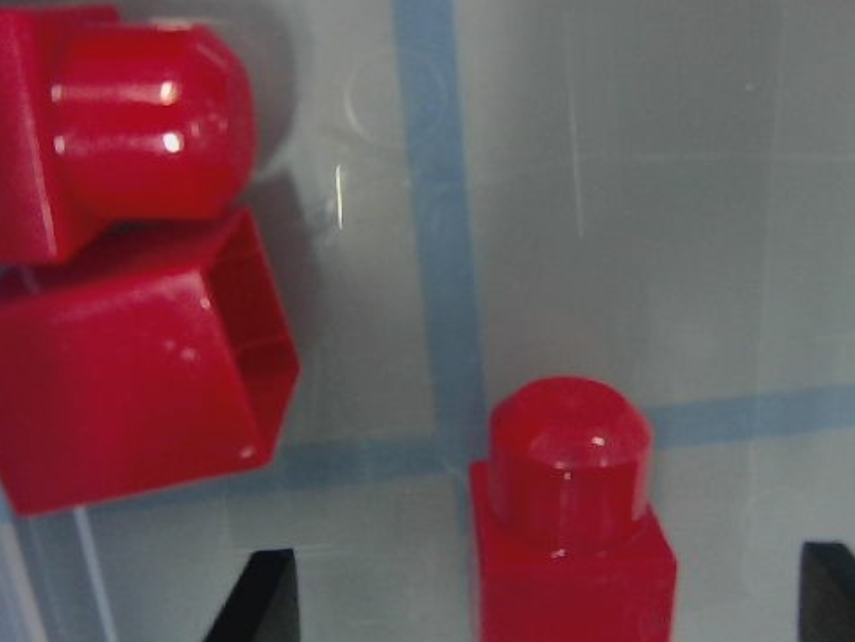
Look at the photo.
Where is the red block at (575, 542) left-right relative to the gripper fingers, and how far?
About 0.3 centimetres right.
